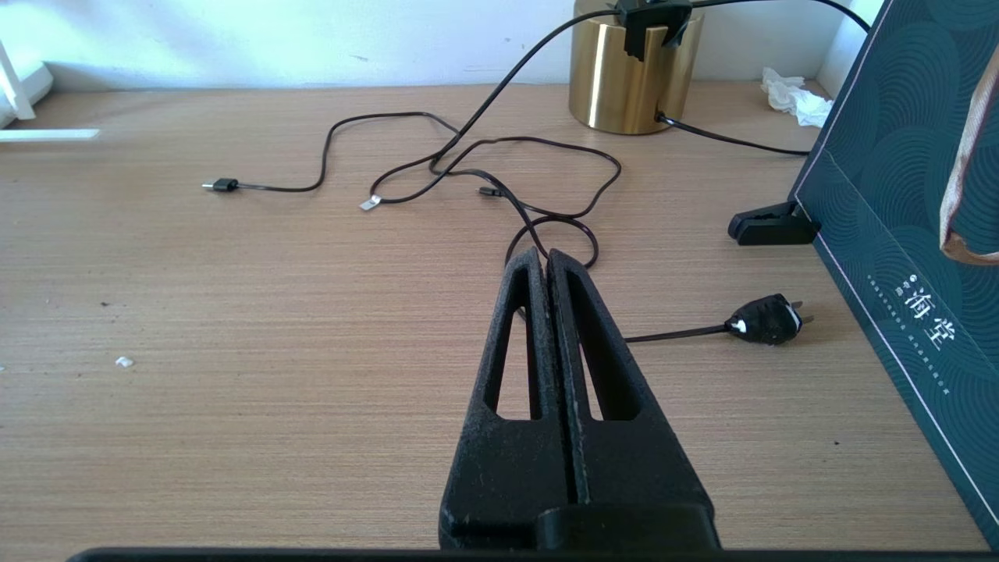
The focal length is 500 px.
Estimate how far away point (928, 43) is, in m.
0.28
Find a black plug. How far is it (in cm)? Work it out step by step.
Position in the image: (765, 322)
Edge pixels: (732, 334), (797, 312)
Size in the image = √((797 - 732)² + (334 - 312)²) = 69 px
Physical size ≈ 4.5 cm
Depth = focal length · physical size / size in the image = 500 · 4.5 / 69 = 32.6 cm
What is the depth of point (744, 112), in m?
0.52
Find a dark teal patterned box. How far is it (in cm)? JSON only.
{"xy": [869, 190], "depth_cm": 33.0}
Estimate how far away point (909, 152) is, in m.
0.29
